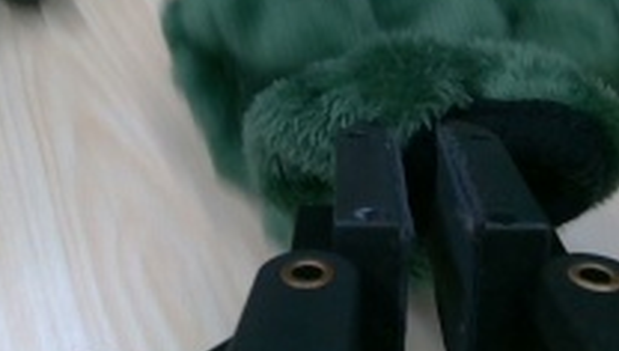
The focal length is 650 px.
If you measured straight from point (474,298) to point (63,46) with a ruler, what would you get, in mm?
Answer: 193mm
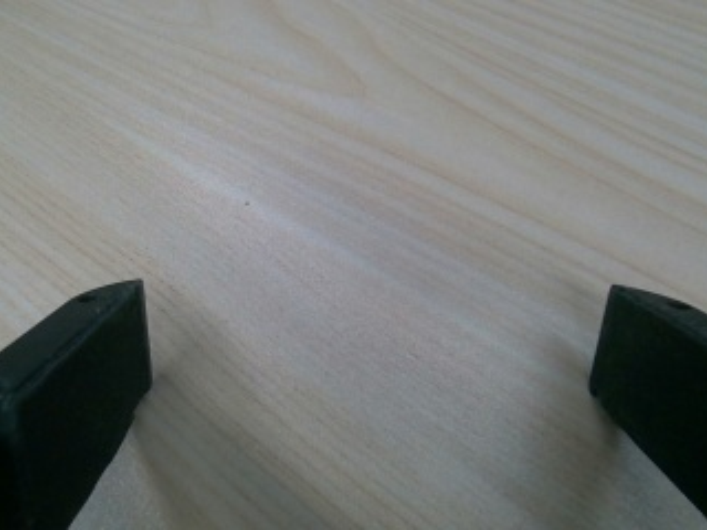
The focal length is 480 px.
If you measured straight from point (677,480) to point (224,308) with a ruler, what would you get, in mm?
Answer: 85mm
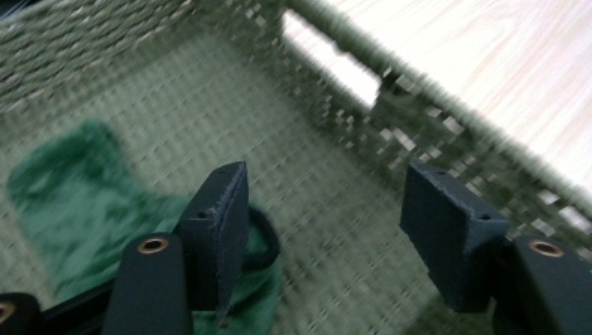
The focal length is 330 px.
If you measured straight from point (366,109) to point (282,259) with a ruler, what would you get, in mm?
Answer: 115mm
